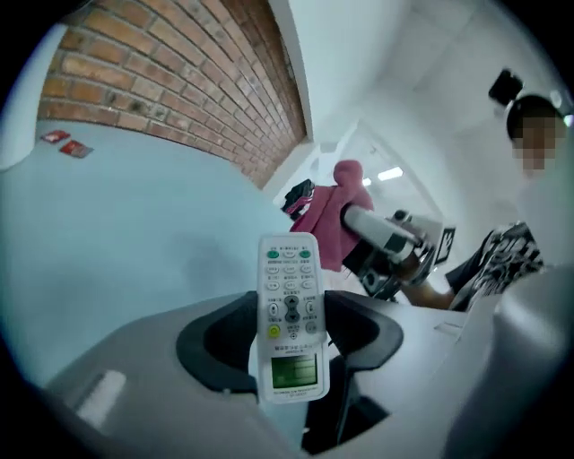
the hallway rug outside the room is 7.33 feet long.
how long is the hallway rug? the hallway rug is 7.33 feet long.
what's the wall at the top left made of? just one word brick
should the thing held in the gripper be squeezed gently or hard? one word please gently
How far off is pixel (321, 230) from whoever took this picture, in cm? 13
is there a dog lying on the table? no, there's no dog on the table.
